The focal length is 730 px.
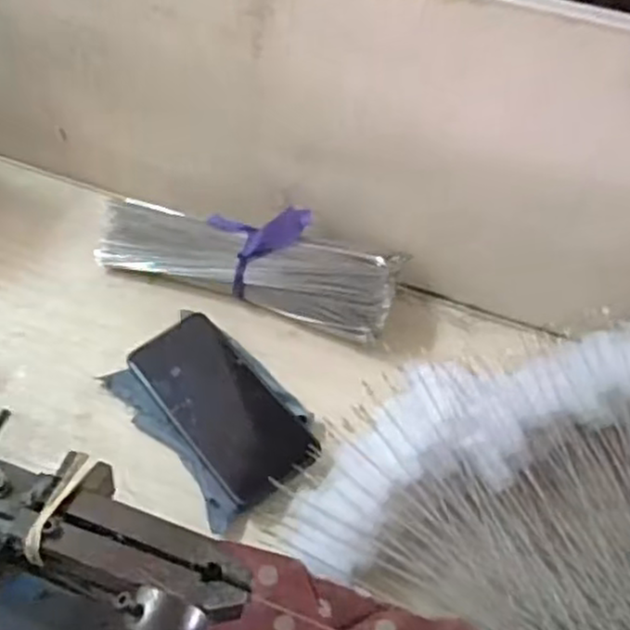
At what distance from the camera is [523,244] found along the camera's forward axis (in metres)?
0.648

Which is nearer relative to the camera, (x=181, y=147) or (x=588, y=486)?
(x=588, y=486)

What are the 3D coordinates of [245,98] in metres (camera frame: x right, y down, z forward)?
(-0.060, -0.180, 0.609)

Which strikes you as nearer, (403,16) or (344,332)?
(403,16)

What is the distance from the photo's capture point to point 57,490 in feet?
1.139

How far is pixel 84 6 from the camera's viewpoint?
1.907 feet

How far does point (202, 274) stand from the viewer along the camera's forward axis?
2.077 ft

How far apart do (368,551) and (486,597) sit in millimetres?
86

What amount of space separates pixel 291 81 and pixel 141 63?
130 mm

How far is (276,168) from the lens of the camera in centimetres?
65.7

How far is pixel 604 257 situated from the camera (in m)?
0.620

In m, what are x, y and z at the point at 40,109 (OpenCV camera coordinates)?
(-0.259, -0.193, 0.663)

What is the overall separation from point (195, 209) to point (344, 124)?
0.172 meters

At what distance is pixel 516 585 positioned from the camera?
19.99 inches

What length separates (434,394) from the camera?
0.533m

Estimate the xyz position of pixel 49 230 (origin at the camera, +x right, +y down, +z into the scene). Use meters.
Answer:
(-0.252, -0.080, 0.668)

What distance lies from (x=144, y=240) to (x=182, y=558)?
35.6 cm

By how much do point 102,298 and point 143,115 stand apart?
0.550 ft

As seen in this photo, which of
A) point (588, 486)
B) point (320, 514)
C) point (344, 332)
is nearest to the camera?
point (320, 514)

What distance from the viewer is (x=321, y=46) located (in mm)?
558

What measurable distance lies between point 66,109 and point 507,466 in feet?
1.595

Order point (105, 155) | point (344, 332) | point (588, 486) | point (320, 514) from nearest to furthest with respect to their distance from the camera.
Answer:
1. point (320, 514)
2. point (588, 486)
3. point (344, 332)
4. point (105, 155)
